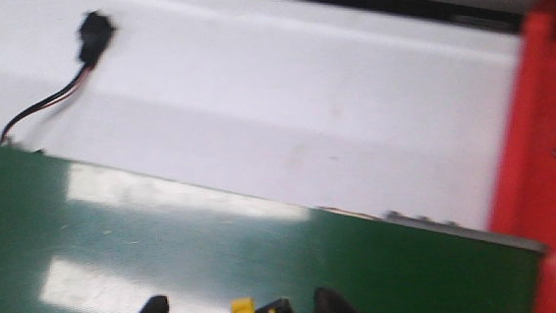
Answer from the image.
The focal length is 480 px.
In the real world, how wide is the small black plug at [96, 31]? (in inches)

Something like 0.9 inches.

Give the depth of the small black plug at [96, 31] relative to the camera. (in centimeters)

The camera is 35.8 centimeters from the small black plug at [96, 31].

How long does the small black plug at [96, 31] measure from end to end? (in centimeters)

It comes to about 3.7 centimeters.

